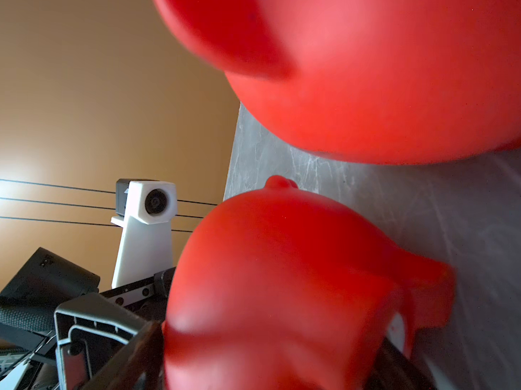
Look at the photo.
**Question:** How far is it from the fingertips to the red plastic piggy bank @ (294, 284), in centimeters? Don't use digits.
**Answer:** four centimetres

